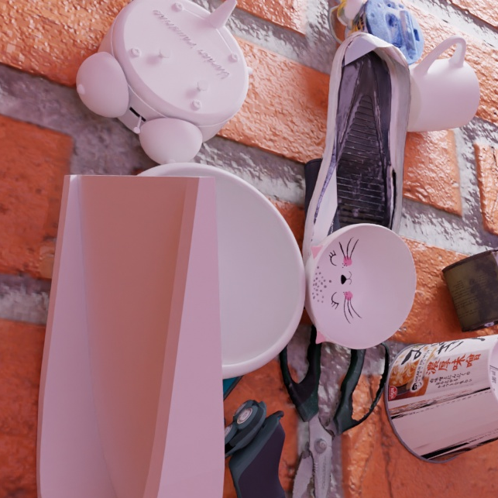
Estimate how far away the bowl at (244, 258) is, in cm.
57.5
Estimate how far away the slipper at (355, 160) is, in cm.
71.3
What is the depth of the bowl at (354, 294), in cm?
65.6
